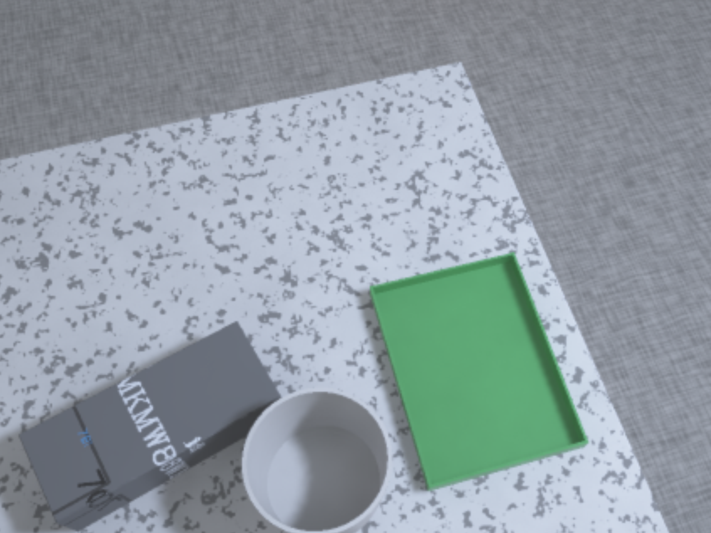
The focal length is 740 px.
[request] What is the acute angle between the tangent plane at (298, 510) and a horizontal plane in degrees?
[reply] 0
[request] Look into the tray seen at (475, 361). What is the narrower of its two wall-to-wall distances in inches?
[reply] 3.7
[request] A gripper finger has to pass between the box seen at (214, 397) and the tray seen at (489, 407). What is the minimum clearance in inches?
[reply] 2.6
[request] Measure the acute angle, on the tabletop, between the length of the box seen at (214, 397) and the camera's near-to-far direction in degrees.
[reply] 62
